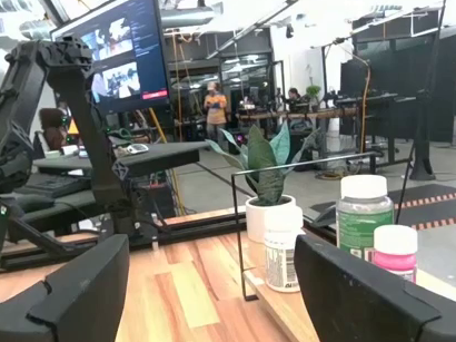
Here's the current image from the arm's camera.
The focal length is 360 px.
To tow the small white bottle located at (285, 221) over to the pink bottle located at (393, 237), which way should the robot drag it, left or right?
Right
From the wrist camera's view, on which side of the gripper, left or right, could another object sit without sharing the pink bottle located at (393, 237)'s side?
Left
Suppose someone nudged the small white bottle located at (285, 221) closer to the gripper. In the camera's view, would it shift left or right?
Left
